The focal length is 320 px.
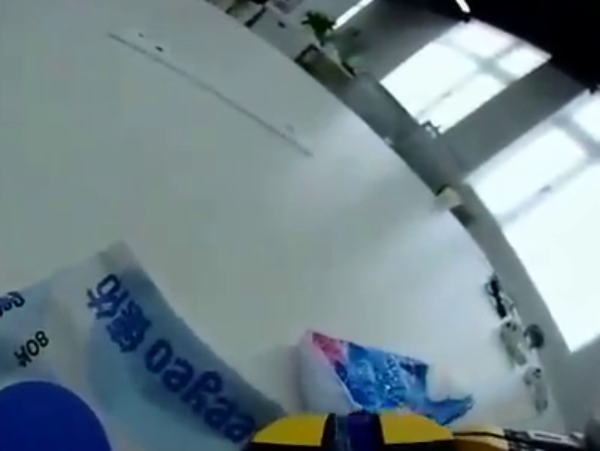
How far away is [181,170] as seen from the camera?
0.660ft

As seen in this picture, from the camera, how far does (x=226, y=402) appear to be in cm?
9.6

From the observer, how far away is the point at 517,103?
232.1 centimetres

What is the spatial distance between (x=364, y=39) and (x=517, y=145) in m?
3.605

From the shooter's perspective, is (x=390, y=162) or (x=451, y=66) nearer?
(x=390, y=162)

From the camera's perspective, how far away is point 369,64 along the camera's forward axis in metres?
4.245

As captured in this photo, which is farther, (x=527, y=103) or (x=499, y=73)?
(x=499, y=73)

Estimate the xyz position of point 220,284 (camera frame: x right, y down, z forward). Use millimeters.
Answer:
(-43, 30, 164)

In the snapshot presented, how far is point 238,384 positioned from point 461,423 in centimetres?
26.6

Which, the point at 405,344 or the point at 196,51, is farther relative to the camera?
the point at 196,51

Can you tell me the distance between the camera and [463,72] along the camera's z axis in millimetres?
2968

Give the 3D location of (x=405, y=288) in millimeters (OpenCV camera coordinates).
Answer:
(121, 71, 343)

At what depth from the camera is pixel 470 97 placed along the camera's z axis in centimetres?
275.9

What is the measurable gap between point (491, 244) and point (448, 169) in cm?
66.9

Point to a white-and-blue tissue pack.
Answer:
(58, 405)

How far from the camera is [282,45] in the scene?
8.970ft

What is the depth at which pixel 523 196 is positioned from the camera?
2016 mm

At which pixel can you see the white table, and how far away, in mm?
(135,151), 180 mm

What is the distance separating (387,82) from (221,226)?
428.7cm
